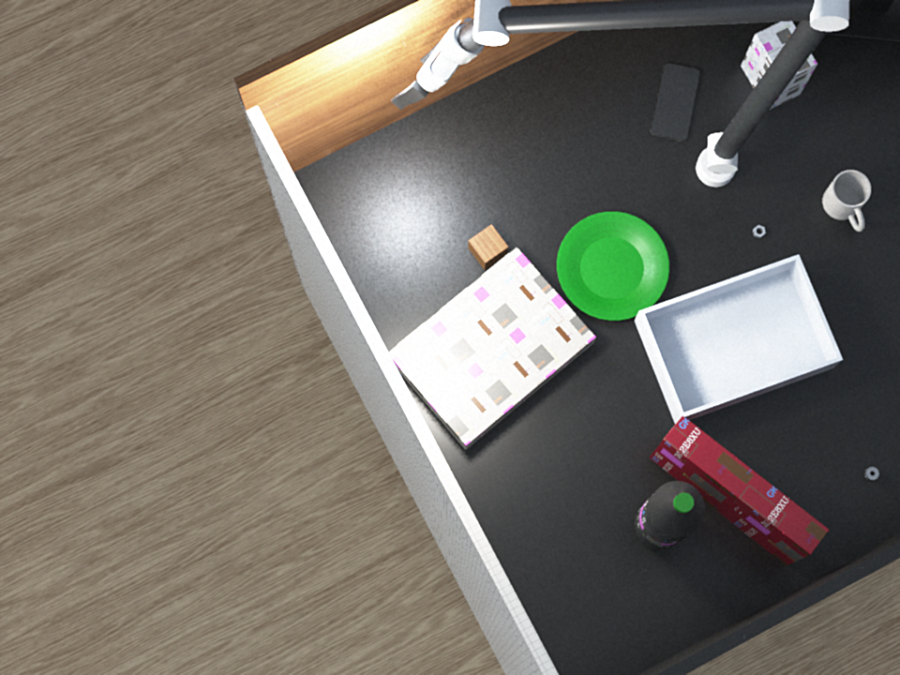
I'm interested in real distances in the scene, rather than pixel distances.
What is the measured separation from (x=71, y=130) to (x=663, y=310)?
1626 millimetres

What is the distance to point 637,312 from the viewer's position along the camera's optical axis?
10.059 feet

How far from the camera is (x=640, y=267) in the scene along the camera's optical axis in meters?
3.101

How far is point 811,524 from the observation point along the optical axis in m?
2.802

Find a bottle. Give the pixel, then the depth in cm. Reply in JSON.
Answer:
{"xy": [669, 515], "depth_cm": 273.8}

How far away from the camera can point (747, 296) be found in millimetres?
3091

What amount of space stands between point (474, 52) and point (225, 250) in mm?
1406

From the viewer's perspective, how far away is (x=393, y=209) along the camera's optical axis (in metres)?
3.127

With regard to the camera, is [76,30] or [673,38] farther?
[76,30]

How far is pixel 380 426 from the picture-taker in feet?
11.966

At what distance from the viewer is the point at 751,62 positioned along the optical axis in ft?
10.255

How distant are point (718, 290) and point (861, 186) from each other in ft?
1.067

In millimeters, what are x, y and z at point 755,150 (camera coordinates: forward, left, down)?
(3153, -556, -341)

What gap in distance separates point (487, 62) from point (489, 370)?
563mm

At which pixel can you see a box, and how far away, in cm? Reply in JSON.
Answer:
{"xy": [491, 348], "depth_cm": 301.8}

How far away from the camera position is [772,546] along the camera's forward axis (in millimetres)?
2938

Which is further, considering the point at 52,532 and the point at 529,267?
the point at 52,532

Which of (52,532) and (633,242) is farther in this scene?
(52,532)

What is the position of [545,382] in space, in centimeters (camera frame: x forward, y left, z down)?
(303.8, -16.7, 7.8)
